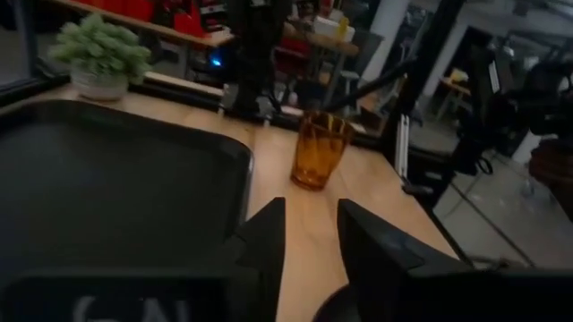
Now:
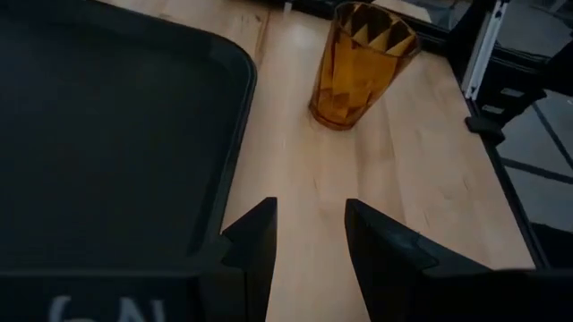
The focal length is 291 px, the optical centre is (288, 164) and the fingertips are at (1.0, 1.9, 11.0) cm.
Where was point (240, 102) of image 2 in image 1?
[245, 173]
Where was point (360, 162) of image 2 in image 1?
[331, 210]
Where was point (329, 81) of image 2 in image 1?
[303, 158]
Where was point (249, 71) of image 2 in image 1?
[248, 155]
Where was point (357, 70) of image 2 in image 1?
[320, 151]
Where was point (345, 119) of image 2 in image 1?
[316, 182]
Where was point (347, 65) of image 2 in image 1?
[313, 149]
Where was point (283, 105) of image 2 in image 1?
[272, 178]
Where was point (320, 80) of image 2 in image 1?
[297, 159]
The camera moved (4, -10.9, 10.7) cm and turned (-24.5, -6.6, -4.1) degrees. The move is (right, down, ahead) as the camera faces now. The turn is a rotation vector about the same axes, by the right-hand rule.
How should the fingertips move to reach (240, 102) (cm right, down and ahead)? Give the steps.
In image 1: (245, 173)
Lens distortion: small
Without the rotation = (245, 173) rotated by (24.5, 6.6, 4.1) degrees = (281, 40)
Shift in y = 40 - 102 = -62 px
Pixels from centre = 40 - 164 = -124 px
Depth = (focal length · move down - pixels from centre · move ahead) / shift = (291 · (-10.9) - (-124) · 10.7) / (-62) = (-3171.9 - (-1326.8)) / (-62) = -1845.1 / (-62) = 29.8 cm
Right of the camera = (x - centre x) · depth / focal length = (240 - 288) · 29.8 / 291 = -4.9 cm
Down from the camera = (y - centre y) · depth / focal length = (102 - 164) · 29.8 / 291 = -6.3 cm
Offset = (right, down, depth) - fingertips = (-4.9, -6.3, 29.8) - (1.0, 1.9, 11.0) = (-5.9, -8.2, 18.8) cm
Between the fingers? no
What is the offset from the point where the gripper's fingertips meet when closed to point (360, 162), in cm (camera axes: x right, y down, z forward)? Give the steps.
In image 1: (331, 210)
Lens distortion: small
Without the rotation = (331, 210) rotated by (24.5, 6.6, 4.1) degrees = (369, 87)
Shift in y = 87 - 162 = -75 px
Pixels from centre = 87 - 164 = -77 px
Depth = (focal length · move down - pixels from centre · move ahead) / shift = (291 · (-10.9) - (-77) · 10.7) / (-75) = (-3171.9 - (-823.9)) / (-75) = -2348 / (-75) = 31.3 cm
Right of the camera = (x - centre x) · depth / focal length = (360 - 288) · 31.3 / 291 = 7.7 cm
Down from the camera = (y - centre y) · depth / focal length = (162 - 164) · 31.3 / 291 = -0.2 cm
Offset = (right, down, depth) - fingertips = (7.7, -0.2, 31.3) - (1.0, 1.9, 11.0) = (6.7, -2.1, 20.3) cm
Between the fingers? no
